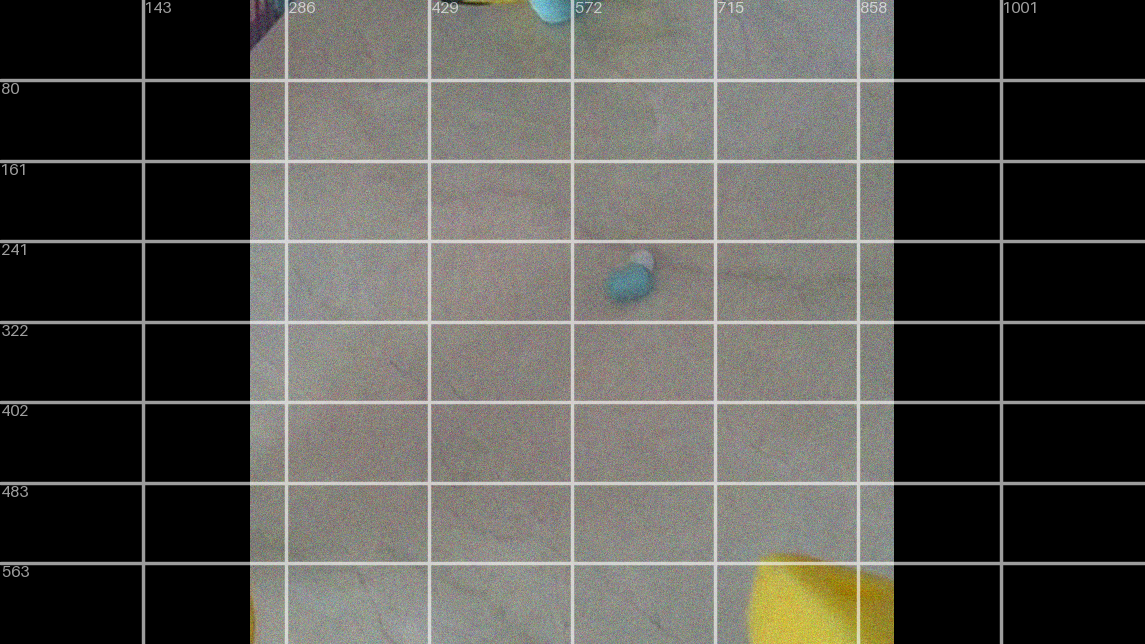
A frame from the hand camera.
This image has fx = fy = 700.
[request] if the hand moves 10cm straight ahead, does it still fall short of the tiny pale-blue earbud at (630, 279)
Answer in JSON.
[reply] {"answer": true}
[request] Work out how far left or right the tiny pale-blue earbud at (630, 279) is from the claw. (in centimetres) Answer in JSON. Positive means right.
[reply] {"right_cm": 6.3}
